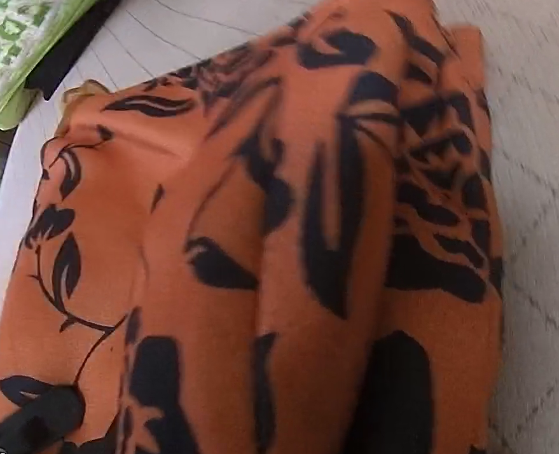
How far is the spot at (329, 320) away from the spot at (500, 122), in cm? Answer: My estimate is 12.3 centimetres.
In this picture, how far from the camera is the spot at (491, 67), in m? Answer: The depth is 0.144 metres.
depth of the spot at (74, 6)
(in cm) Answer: The depth is 36.6 centimetres.
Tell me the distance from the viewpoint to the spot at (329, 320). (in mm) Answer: The spot at (329, 320) sits about 62 millimetres away.
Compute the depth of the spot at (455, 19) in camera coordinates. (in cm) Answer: Maybe 16.2 centimetres.
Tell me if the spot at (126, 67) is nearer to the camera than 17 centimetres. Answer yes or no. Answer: No.
